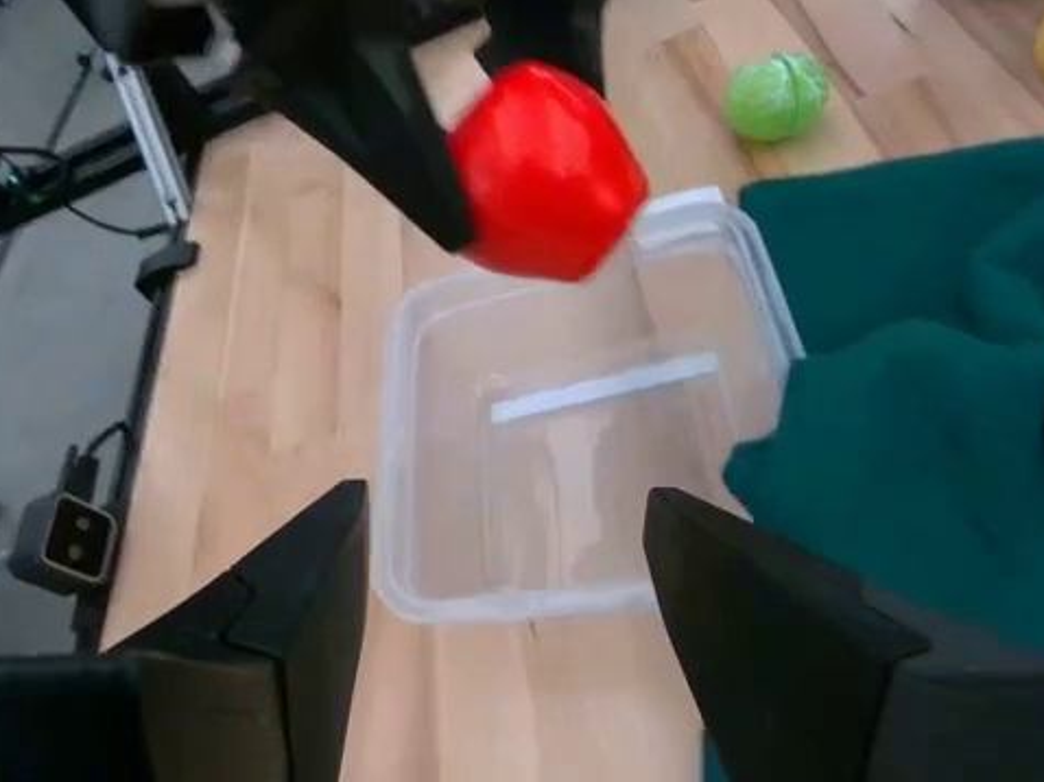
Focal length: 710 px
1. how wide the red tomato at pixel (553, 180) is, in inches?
~2.1 inches
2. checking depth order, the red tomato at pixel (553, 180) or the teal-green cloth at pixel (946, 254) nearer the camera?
The red tomato
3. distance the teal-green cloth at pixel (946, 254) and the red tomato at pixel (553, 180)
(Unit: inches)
~9.6 inches
